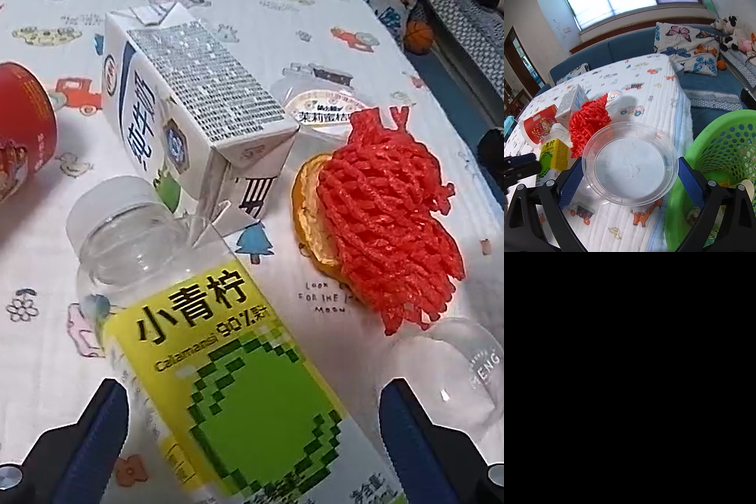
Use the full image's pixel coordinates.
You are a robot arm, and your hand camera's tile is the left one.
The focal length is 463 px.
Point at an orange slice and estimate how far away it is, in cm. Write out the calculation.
Position in the image: (305, 217)
Opposite edges: (308, 160), (325, 274)
Apparent span = √((325 - 308)² + (274 - 160)²) = 115 px
Real span ≈ 5.5 cm
Distance = focal length · real span / apparent span = 463 · 5.5 / 115 = 22.1 cm
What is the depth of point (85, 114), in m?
0.235
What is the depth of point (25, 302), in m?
0.172
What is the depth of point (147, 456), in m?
0.154
